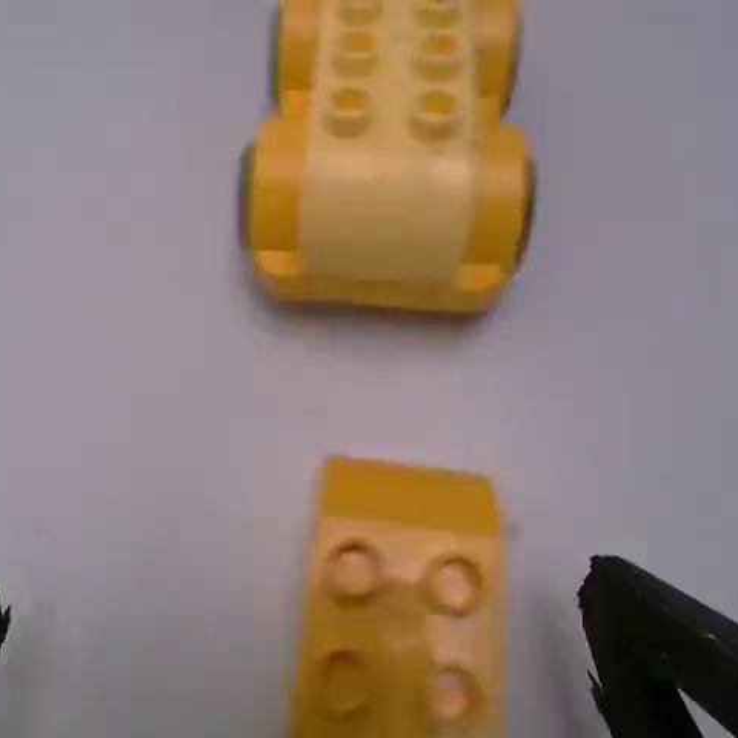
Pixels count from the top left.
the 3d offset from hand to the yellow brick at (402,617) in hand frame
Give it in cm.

Right by 1.7 centimeters, down by 0.2 centimeters, back by 0.3 centimeters.

